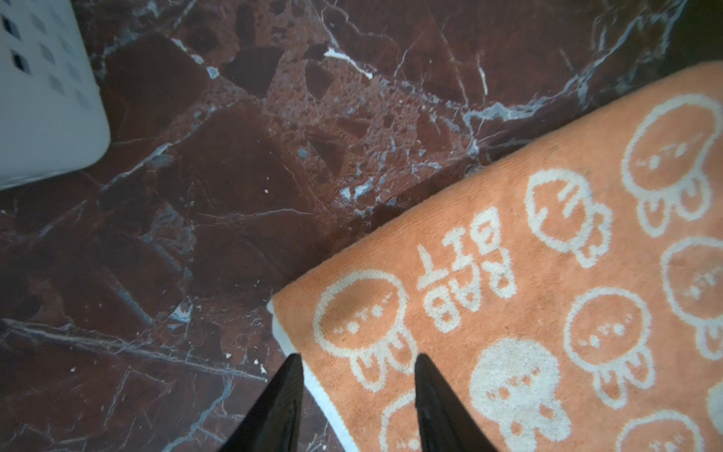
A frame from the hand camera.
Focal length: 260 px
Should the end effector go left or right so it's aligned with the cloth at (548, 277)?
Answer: right
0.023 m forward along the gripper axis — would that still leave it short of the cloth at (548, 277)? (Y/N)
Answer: Y
